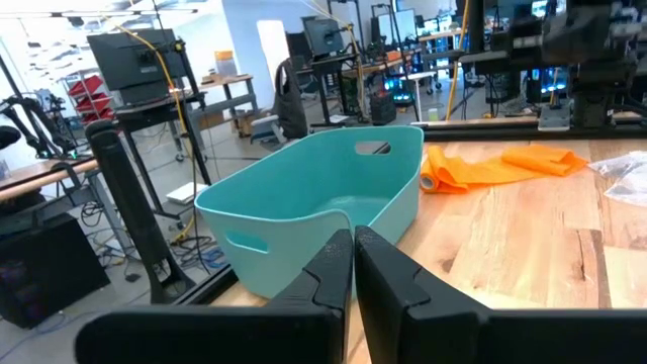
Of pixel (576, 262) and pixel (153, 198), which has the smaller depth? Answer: Pixel (576, 262), I think.
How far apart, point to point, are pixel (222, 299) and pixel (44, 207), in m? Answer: About 2.22 m, straight-line.
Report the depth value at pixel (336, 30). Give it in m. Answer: I'd estimate 4.20 m.
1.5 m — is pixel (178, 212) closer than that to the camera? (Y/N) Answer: N
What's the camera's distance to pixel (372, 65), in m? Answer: 4.67 m.
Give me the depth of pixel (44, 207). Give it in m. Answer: 1.94 m or so.
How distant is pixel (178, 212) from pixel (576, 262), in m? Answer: Around 2.89 m.
